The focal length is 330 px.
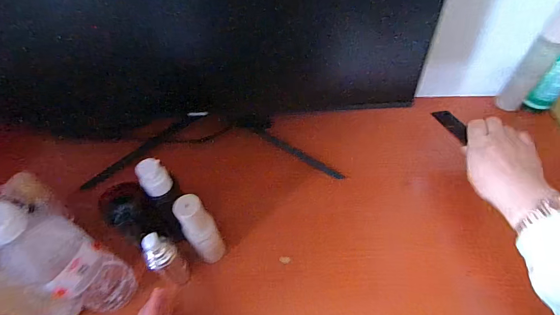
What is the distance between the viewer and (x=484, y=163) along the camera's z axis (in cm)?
42.6

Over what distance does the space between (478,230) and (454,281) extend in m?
0.09

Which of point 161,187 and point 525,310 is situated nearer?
point 161,187

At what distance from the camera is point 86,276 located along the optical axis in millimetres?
344

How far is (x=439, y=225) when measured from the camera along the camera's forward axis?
0.54m

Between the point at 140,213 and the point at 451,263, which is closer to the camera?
the point at 140,213

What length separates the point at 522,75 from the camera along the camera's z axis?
55.4 cm

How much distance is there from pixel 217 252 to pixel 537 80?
1.890 ft

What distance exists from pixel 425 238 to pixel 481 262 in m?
0.08

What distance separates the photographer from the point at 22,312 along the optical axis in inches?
14.42

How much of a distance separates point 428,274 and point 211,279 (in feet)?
1.20

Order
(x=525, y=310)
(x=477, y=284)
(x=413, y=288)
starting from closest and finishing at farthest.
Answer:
(x=525, y=310)
(x=477, y=284)
(x=413, y=288)

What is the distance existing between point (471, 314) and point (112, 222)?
0.52 meters

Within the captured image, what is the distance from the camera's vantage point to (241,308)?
0.59 metres

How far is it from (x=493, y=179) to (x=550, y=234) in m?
0.09

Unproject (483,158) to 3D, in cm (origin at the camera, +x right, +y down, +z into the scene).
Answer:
(26.1, 0.1, 42.8)

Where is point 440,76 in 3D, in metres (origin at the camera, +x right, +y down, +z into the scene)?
(0.291, -0.147, 0.606)

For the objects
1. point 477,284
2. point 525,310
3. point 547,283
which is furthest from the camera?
point 477,284

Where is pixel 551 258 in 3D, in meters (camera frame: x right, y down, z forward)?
(0.280, 0.104, 0.344)

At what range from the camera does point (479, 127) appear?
0.46 meters

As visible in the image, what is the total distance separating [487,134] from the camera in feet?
1.49

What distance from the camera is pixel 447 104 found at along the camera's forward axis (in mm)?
587

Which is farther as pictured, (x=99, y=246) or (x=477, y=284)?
(x=477, y=284)
